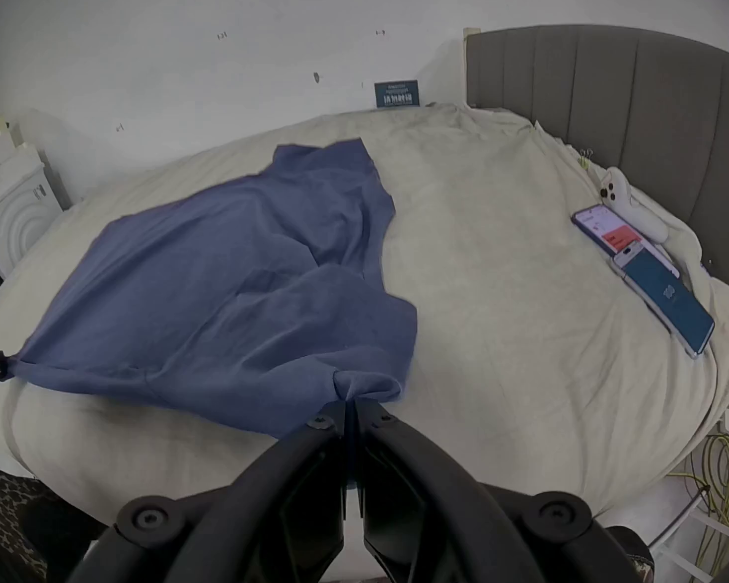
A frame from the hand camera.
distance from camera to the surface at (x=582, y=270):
24.5 centimeters
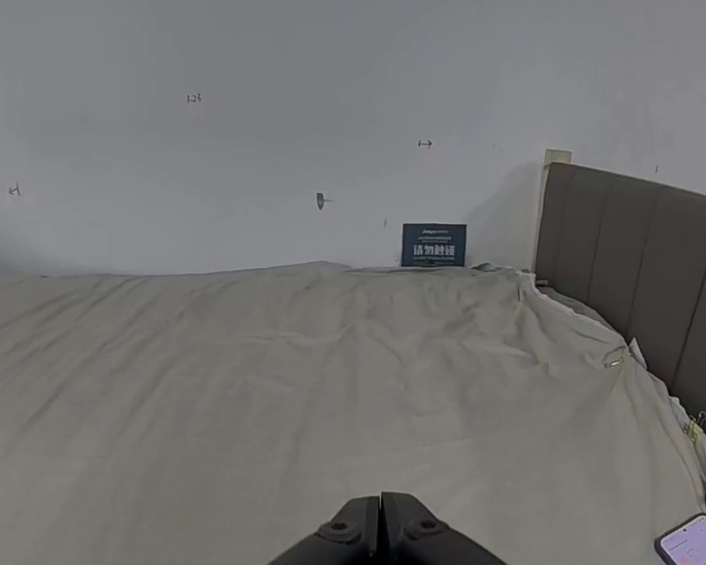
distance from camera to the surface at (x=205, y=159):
113.2 centimeters
